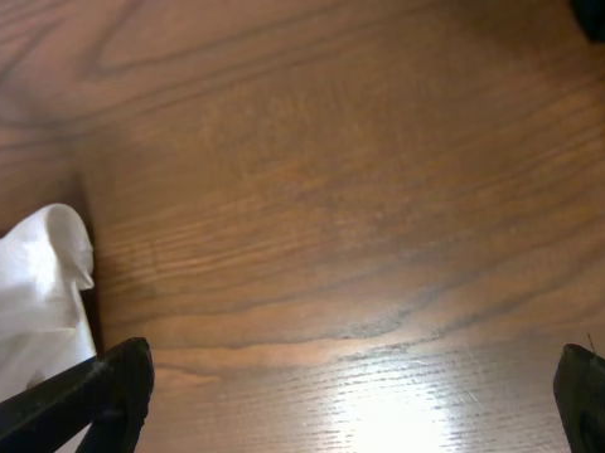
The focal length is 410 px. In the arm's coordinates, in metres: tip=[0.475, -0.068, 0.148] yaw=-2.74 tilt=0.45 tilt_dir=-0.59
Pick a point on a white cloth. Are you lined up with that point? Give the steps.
White cloth: at (23, 334)
Going straight down, the gripper lands at: (423, 269)
Gap right in the image: about -0.281 m
Gap up in the image: about -0.056 m
Image right, in the arm's axes = (cos(yaw), sin(yaw)) = (cos(-2.74), sin(-2.74)) = (-0.920, -0.391)
Image up, in the arm's axes = (-sin(yaw), cos(yaw)) = (0.391, -0.920)
Move = gap right * image right + gap up * image up = -0.281 * (-0.920, -0.391) + (-0.056) * (0.391, -0.920) = (0.237, 0.161) m
New position = tip + move = (0.475, -0.068) + (0.237, 0.161) = (0.712, 0.093) m
Distance to move = sqrt(0.237^2 + 0.161^2) = 0.287 m
Lined up (within 0.02 m)? 0.287 >= 0.02, so no
